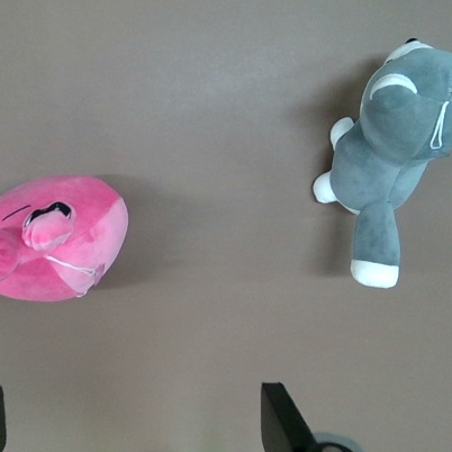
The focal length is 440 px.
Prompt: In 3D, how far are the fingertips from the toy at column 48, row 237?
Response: 254 mm

